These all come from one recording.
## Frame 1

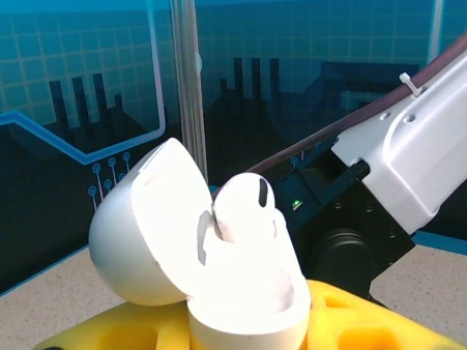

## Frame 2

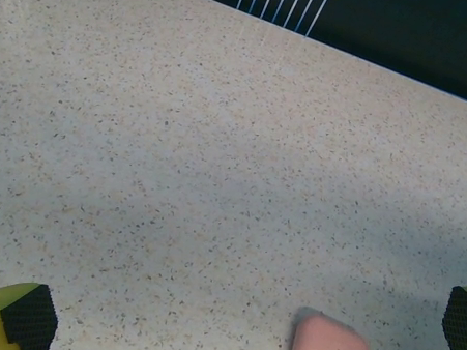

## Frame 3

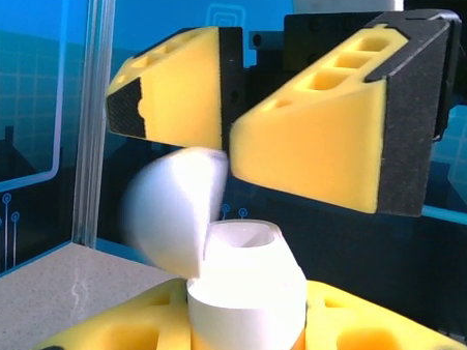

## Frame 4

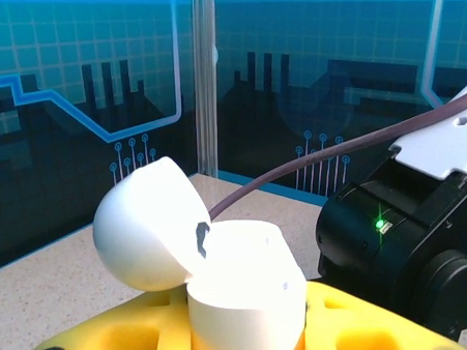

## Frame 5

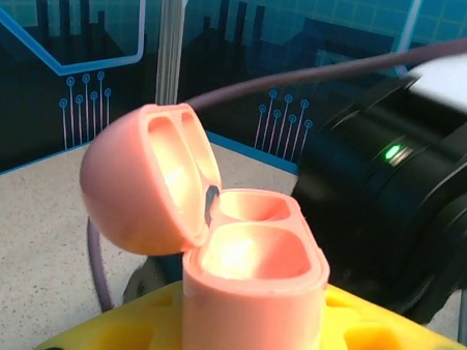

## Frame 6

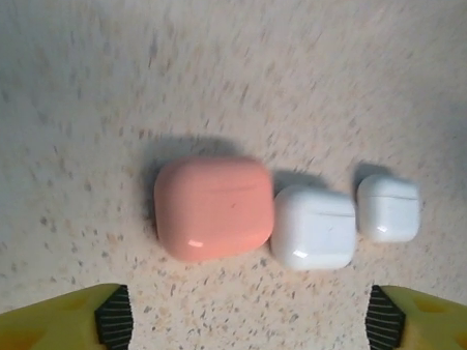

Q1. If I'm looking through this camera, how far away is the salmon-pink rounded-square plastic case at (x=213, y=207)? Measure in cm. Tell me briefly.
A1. About 16.8 centimetres from the camera.

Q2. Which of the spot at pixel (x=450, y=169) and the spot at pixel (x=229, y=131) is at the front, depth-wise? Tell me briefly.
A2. The spot at pixel (x=229, y=131), it seems.

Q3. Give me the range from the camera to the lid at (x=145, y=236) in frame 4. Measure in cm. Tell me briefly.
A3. Looks like 6.4 centimetres.

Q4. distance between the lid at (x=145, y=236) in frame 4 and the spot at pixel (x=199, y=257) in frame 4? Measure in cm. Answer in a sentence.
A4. It's about 1.2 centimetres.

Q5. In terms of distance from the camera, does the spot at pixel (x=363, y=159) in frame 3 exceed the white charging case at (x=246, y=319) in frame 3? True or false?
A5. True.

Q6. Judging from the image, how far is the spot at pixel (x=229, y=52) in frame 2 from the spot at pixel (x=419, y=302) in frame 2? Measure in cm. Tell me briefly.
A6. About 34.8 centimetres.

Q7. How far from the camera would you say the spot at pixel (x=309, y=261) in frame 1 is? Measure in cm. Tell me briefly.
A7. 21.6 centimetres.

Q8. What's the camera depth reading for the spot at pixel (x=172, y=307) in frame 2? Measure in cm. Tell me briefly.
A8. Somewhere near 30.3 centimetres.

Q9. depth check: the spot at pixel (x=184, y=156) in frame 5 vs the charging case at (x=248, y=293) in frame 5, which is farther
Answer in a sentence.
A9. It's the spot at pixel (x=184, y=156) in frame 5.

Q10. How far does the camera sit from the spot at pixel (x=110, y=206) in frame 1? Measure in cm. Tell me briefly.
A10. Maybe 6.4 centimetres.

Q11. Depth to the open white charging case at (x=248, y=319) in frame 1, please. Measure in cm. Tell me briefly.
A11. Close to 6.4 centimetres.

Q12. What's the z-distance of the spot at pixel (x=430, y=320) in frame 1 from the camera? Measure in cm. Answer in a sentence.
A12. I'd say 51.7 centimetres.

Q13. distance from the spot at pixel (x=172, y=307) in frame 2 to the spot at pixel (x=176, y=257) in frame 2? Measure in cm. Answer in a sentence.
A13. I get 4.0 centimetres.

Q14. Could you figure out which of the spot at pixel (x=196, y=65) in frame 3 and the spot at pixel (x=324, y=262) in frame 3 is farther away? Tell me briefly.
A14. Looks like the spot at pixel (x=324, y=262) in frame 3.

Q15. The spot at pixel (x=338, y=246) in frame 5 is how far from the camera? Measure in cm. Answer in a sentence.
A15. It's 17.8 centimetres away.

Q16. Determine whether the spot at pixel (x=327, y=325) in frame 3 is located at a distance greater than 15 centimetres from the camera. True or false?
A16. False.

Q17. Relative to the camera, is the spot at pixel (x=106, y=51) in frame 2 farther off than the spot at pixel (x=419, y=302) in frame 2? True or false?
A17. True.

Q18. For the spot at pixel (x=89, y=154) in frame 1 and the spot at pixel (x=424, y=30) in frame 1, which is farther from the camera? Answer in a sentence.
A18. The spot at pixel (x=89, y=154) in frame 1 is more distant.

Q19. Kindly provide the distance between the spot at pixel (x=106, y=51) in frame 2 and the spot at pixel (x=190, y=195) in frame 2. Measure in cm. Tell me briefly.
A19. About 19.4 centimetres, straight-line.

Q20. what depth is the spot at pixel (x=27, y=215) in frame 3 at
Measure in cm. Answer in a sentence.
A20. Its depth is about 75.4 centimetres.

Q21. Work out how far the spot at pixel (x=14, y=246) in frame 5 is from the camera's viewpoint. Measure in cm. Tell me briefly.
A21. 53.1 centimetres.

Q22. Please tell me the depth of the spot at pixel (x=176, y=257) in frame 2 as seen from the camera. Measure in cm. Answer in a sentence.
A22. The spot at pixel (x=176, y=257) in frame 2 sits about 32.6 centimetres away.

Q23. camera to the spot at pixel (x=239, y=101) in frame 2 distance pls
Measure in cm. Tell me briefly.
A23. About 45.1 centimetres.

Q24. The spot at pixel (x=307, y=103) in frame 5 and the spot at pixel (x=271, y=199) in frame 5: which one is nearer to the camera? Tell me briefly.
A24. Going with the spot at pixel (x=271, y=199) in frame 5.

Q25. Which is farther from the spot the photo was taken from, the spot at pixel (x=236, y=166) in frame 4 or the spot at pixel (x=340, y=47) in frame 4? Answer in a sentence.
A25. The spot at pixel (x=236, y=166) in frame 4, it's more distant.

